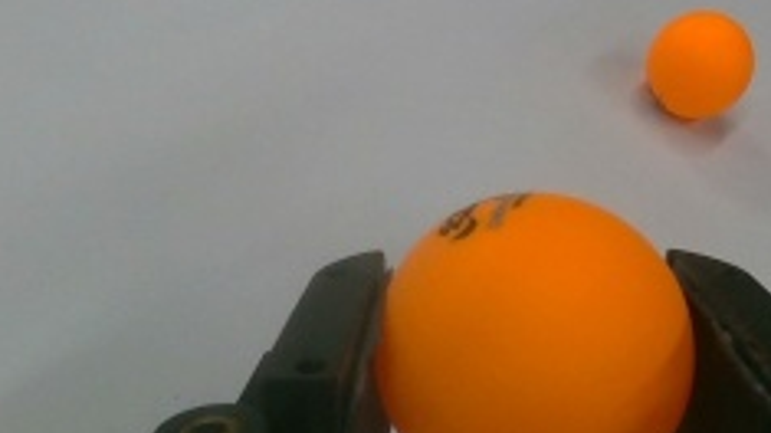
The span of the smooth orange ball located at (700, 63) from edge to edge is 3.9 cm.
